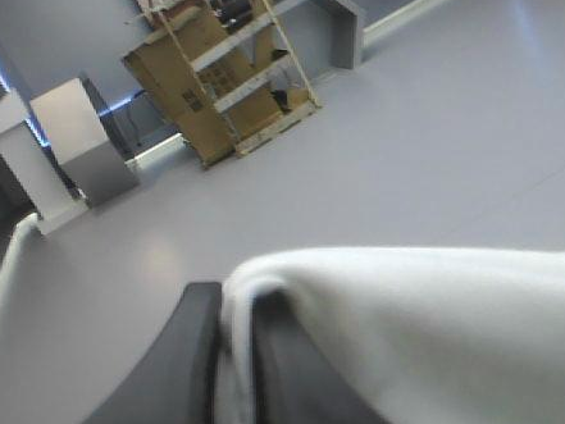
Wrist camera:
quick check: point (169, 277) or point (377, 13) closer to cam?
Answer:
point (169, 277)
Give the depth of point (139, 113) relative to the camera. Use cm. A rough figure will do. Just the number.
Answer:
548
How far apart are point (377, 13) and point (4, 187) in real space, point to point? Use cm. A rough figure will do. Just the number.
Answer:
378
If you measured straight from point (139, 113) to point (59, 205) with a ruler, what would you get? Use cm. A rough figure will do. Just the number.
Answer:
108
